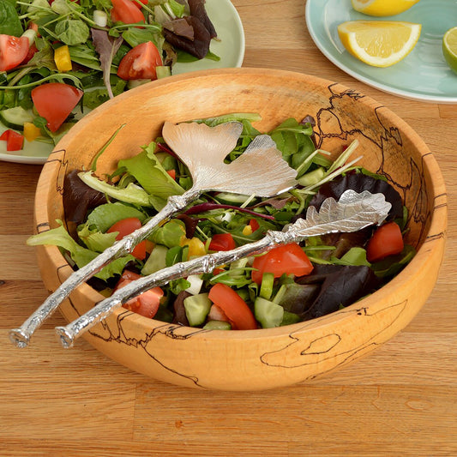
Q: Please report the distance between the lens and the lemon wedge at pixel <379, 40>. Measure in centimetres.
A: 90.6 centimetres.
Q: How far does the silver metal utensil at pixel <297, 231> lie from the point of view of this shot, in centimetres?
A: It's 63.7 centimetres away.
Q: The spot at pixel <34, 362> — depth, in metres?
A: Around 0.661 metres.
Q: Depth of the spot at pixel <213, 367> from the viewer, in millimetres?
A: I'd estimate 560 millimetres.
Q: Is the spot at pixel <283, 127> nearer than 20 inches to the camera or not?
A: no
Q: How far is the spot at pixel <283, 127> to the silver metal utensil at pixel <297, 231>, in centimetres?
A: I get 12.3 centimetres.
